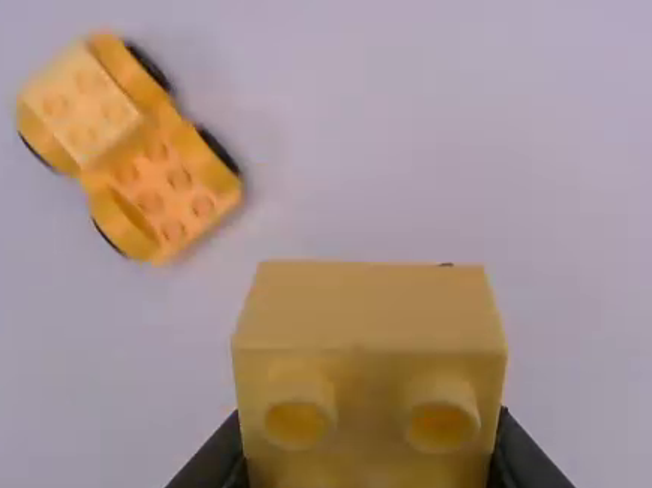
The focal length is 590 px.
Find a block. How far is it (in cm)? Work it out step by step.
Location: (369, 364)
Edges: (236, 397), (499, 406)
Size in pixels = sqrt((499 - 236)^2 + (406 - 397)^2) = 263 px
Real size ≈ 3.2 cm
Depth = focal length * real size / size in pixels = 590 * 3.2 / 263 = 7.2 cm
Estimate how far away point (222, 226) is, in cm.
26.8
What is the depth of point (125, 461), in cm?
26.5
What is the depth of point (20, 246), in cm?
26.2
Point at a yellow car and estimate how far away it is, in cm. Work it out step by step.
Location: (99, 117)
Edges: (55, 62), (199, 235)
Size in pixels = sqrt((199 - 55)^2 + (235 - 62)^2) = 225 px
Real size ≈ 8.8 cm
Depth = focal length * real size / size in pixels = 590 * 8.8 / 225 = 23.1 cm
